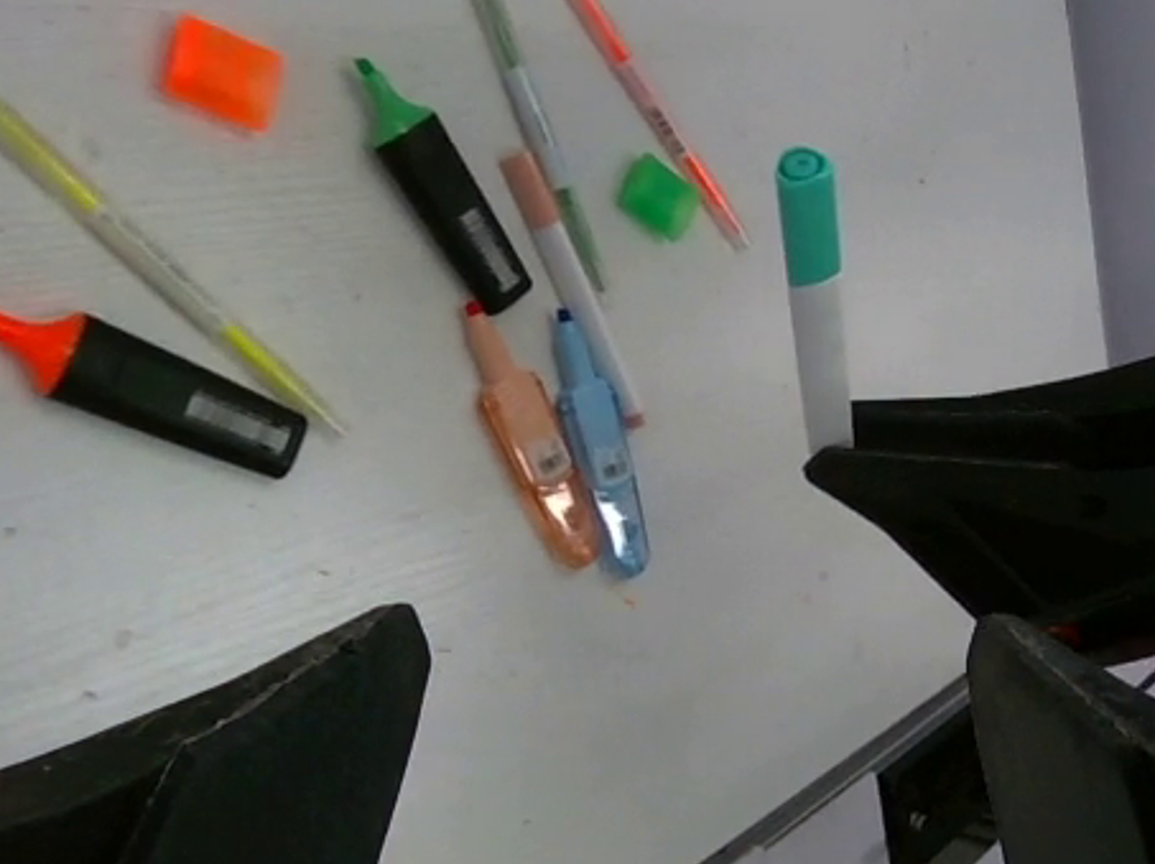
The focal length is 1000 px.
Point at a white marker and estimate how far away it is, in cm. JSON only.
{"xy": [534, 202], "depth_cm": 39.9}
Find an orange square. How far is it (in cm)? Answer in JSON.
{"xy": [217, 70], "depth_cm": 31.4}
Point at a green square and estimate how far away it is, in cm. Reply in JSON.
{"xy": [653, 197], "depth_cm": 43.4}
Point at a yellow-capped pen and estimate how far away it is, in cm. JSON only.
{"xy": [116, 228], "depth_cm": 30.1}
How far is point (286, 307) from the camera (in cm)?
34.3
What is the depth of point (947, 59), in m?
0.584
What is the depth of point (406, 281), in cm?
37.1
